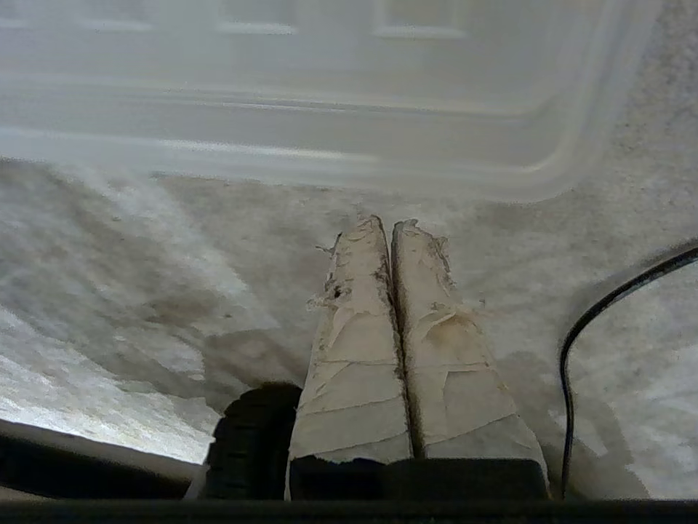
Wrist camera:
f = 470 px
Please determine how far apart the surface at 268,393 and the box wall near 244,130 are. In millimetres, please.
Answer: 306 millimetres
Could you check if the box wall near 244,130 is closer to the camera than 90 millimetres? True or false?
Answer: False
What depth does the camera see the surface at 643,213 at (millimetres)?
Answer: 202 millimetres
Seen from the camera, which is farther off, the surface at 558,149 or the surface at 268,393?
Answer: The surface at 268,393
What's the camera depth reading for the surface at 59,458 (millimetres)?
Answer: 1218 millimetres
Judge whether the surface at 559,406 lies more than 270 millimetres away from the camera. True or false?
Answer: True
